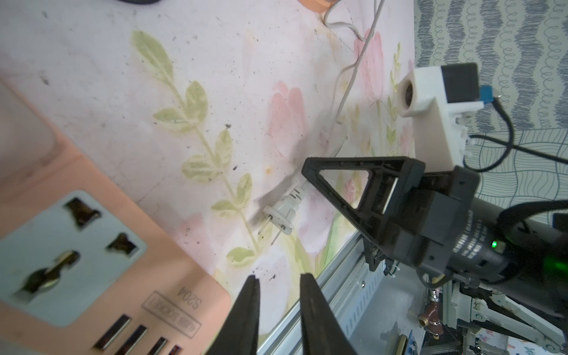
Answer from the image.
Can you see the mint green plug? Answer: no
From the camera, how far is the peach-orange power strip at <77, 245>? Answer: 0.071 m
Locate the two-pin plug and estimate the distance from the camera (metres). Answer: <281, 212>, 0.172 m
